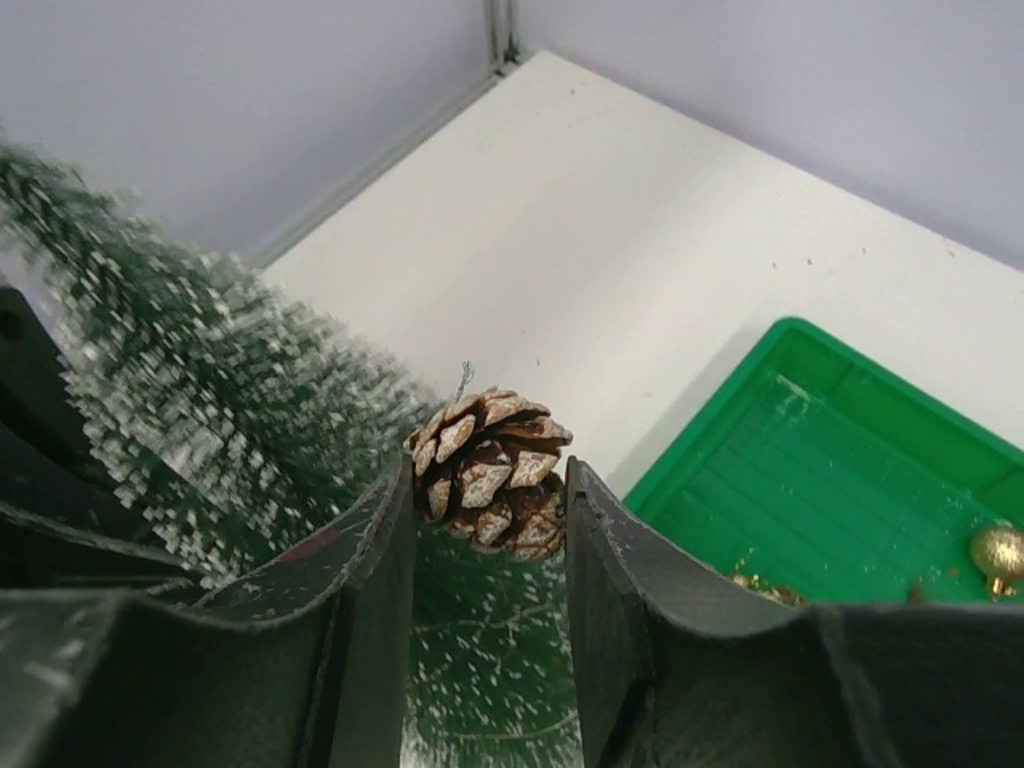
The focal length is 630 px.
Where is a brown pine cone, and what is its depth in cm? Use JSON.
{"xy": [488, 448], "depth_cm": 13.5}
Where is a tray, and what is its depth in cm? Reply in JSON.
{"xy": [826, 480], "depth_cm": 48.0}
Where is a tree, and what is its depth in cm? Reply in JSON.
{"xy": [208, 376], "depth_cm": 13.9}
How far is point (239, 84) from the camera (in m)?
0.56
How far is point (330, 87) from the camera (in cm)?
63.6
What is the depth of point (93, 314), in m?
0.13
